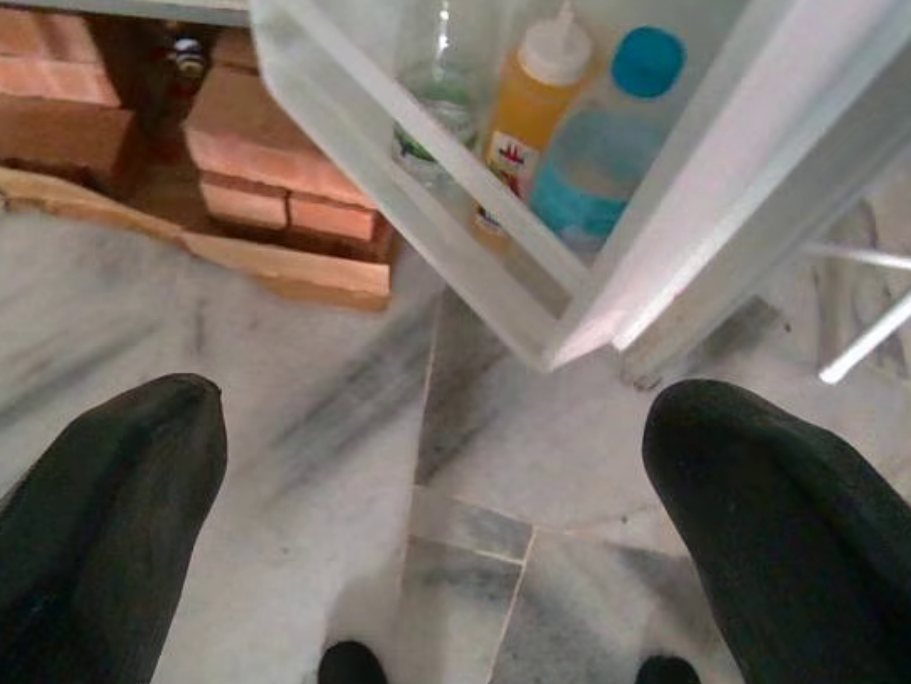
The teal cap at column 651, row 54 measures 3.1 cm across.
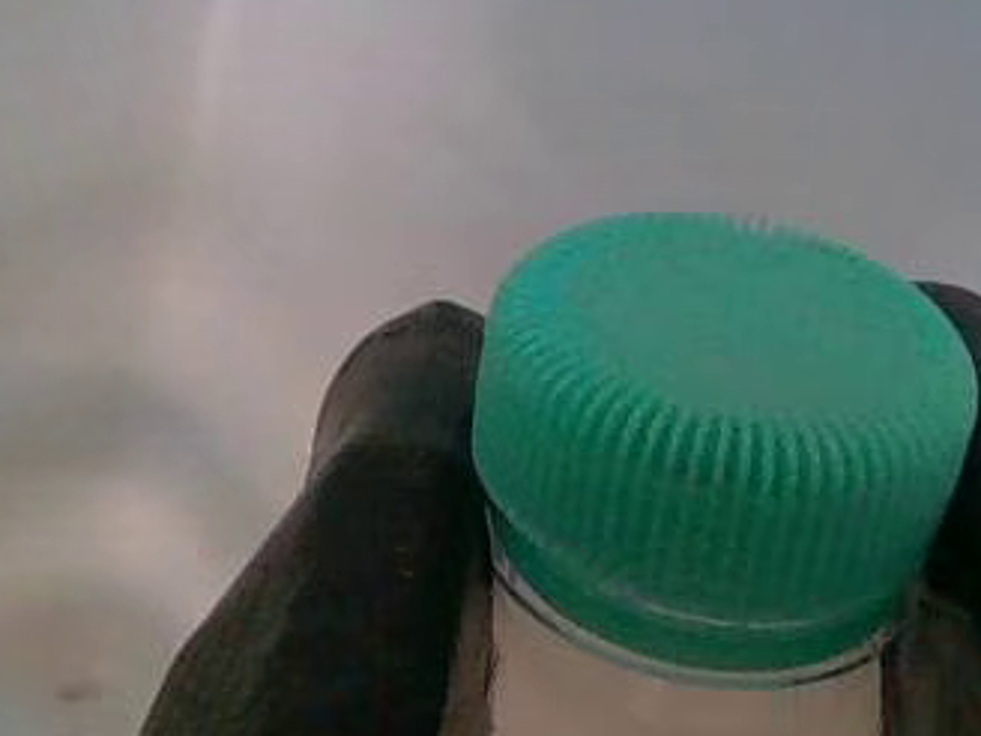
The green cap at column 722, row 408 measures 2.9 cm across.
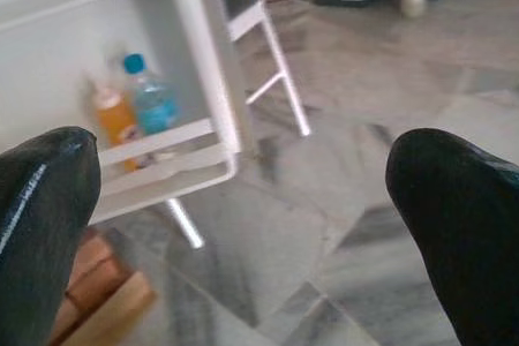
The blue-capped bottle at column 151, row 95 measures 5.6 cm across.
